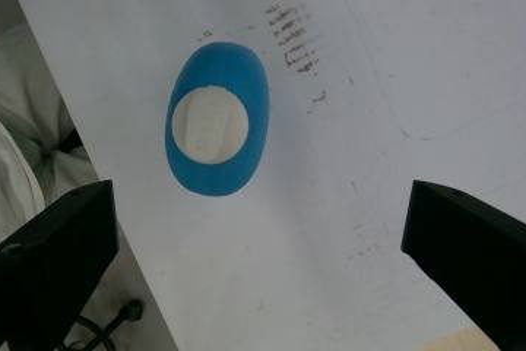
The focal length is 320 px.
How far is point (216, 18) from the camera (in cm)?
31.5
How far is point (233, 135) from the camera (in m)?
0.129
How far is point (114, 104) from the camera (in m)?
0.325
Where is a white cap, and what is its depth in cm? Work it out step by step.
Position in the image: (211, 116)
Edge pixels: (210, 87), (210, 163)
Span in the image = 163 - 87 = 76 px
True span: about 3.2 cm
Distance = focal length * true span / span in the image = 320 * 3.2 / 76 = 13.5 cm
